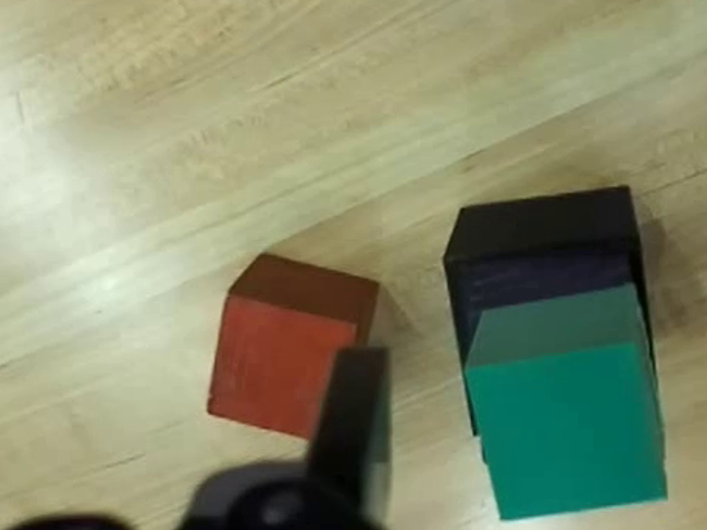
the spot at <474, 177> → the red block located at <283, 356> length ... 4 inches
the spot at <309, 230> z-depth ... 18 inches
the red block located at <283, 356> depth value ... 17 inches
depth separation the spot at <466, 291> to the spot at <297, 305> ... 3 inches
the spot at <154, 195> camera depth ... 18 inches
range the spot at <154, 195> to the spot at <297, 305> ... 3 inches
